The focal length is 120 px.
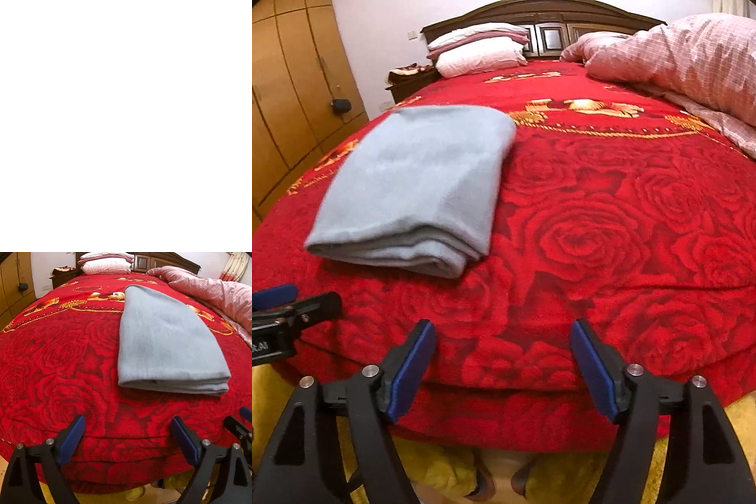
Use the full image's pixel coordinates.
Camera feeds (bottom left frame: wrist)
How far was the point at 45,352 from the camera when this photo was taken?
0.147 meters

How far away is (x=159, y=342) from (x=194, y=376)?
5.0cm

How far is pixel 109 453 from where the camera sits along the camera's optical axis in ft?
0.313

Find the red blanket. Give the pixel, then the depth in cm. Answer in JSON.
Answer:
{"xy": [55, 361], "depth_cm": 14.0}

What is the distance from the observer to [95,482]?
7.8cm

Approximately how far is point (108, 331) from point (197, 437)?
180mm

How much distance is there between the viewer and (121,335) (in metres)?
0.120

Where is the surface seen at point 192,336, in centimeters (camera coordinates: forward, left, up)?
(14.4, -9.5, 6.1)

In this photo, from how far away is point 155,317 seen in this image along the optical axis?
0.444 ft

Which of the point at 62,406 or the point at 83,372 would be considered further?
the point at 83,372

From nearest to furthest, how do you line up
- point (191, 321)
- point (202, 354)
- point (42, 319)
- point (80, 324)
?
point (202, 354) < point (191, 321) < point (80, 324) < point (42, 319)

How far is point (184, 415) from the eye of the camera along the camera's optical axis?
12.2cm

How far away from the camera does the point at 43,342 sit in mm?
161

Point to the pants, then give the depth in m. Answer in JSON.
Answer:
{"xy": [168, 343], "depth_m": 0.122}

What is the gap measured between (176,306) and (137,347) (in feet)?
0.470

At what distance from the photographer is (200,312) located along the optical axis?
339 millimetres

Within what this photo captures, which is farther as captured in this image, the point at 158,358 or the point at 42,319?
the point at 42,319

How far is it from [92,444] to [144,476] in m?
0.062

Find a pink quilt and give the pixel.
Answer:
(233,304)

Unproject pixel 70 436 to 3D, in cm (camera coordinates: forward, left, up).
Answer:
(7.6, 4.3, -4.5)
